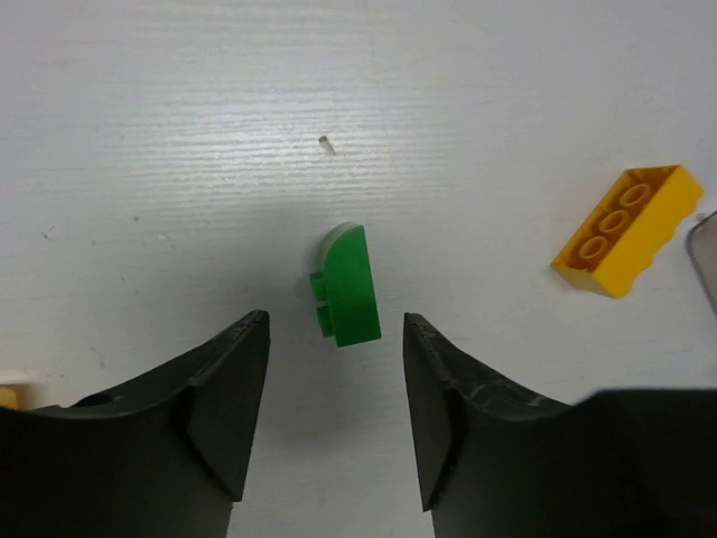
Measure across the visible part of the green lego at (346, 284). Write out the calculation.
Actual size ≈ 2.5 cm
Opposite edges: (313, 290), (372, 280)
Apparent size = √((372 - 313)² + (290 - 280)²) = 60 px
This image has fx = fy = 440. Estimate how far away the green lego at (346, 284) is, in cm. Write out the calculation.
Depth = focal length · actual size / apparent size = 440 · 2.5 / 60 = 18.3 cm
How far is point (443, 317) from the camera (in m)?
0.221
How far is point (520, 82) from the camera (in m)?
0.208
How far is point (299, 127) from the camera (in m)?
0.195
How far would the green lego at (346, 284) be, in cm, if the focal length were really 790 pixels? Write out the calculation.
Depth = focal length · actual size / apparent size = 790 · 2.5 / 60 = 32.9 cm
